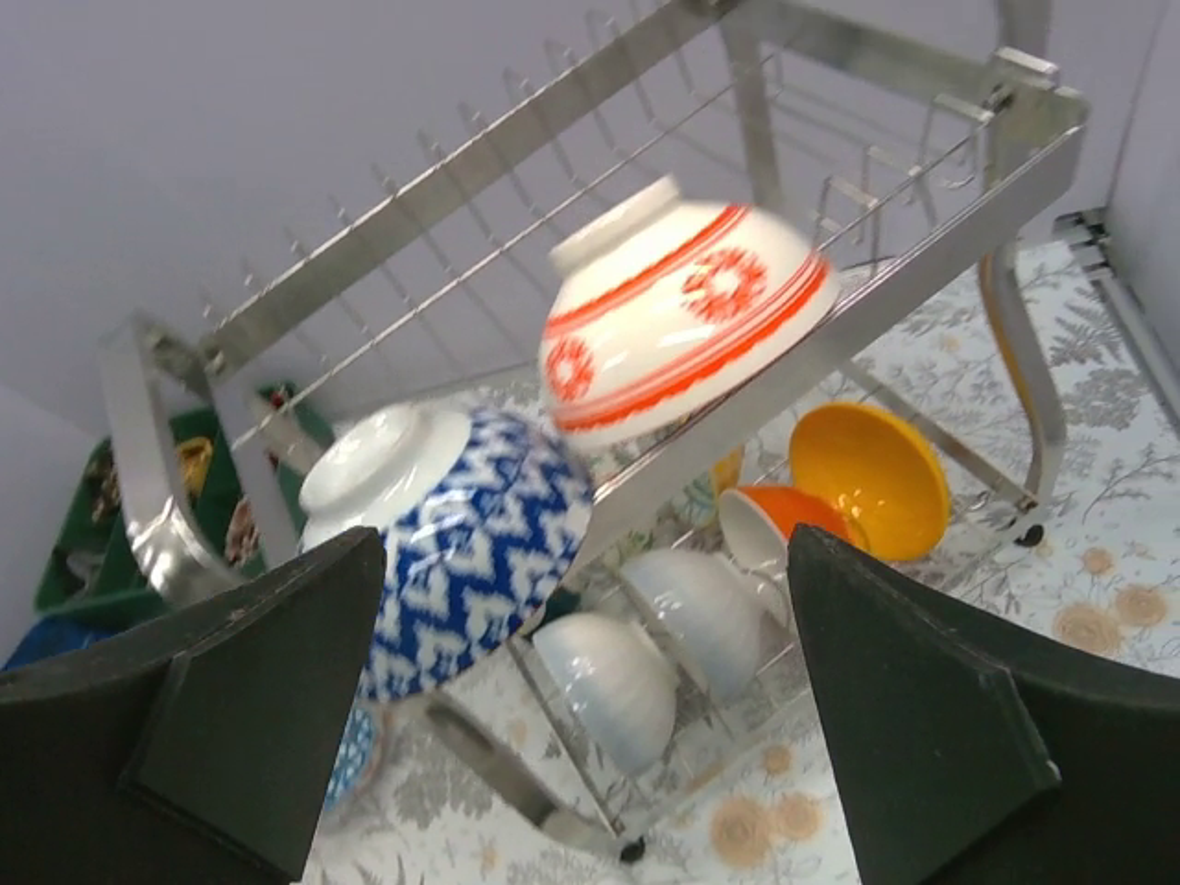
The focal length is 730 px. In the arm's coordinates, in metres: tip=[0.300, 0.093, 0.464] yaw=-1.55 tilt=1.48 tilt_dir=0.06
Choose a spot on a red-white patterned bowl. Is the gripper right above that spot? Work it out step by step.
Red-white patterned bowl: pixel (686, 295)
Where the gripper would land: (823, 822)
Error right in the image ≈ 0.022 m (measured parallel to the ground, though from here the point appears left of the landing spot)
Error up in the image ≈ 0.088 m
Image right, in the arm's axes = (cos(yaw), sin(yaw)) = (cos(-1.55), sin(-1.55)) = (0.021, -1.000)
Image up, in the arm's axes = (-sin(yaw), cos(yaw)) = (1.000, 0.021)
Move = error right × image right + error up × image up = 0.022 × (0.021, -1.000) + 0.088 × (1.000, 0.021) = (0.088, -0.020) m
Target = tip + move = (0.300, 0.093) + (0.088, -0.020) = (0.388, 0.073) m
Distance to move = √(0.088² + (-0.020)²) = 0.090 m
Lined up (within 0.02 m)? 0.090 ≥ 0.02, so no
